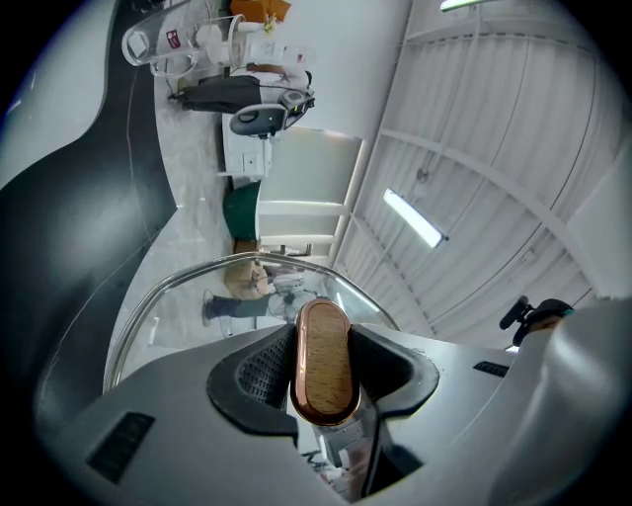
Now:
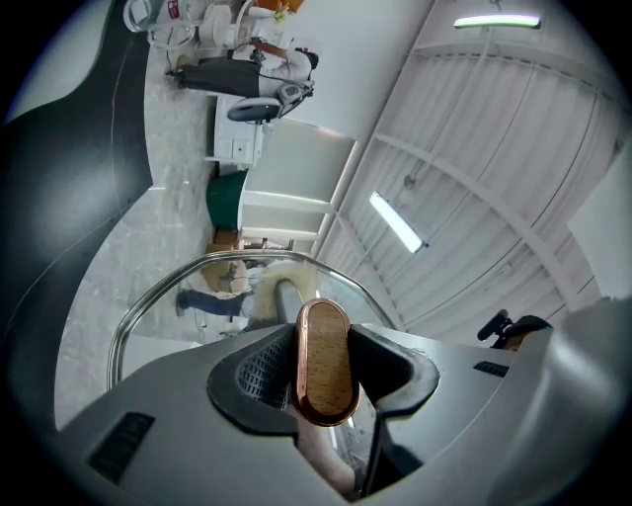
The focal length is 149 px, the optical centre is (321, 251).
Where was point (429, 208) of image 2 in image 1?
[445, 199]
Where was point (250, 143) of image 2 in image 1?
[259, 155]
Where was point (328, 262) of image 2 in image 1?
[346, 264]
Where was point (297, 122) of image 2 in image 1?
[303, 128]
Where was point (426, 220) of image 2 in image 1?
[443, 213]
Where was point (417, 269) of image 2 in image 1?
[438, 264]
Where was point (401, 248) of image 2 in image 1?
[420, 244]
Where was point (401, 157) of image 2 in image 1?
[410, 151]
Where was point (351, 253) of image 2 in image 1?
[369, 253]
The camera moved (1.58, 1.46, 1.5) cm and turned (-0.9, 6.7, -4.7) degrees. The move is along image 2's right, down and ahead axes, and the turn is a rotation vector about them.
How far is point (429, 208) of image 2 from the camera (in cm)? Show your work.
Same point in image 1: (445, 199)
Lens distortion: too large to triangulate
Depth ≈ 166.2 cm
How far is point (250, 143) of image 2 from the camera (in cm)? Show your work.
Same point in image 1: (259, 155)
Lens distortion: too large to triangulate
Depth ≈ 173.0 cm
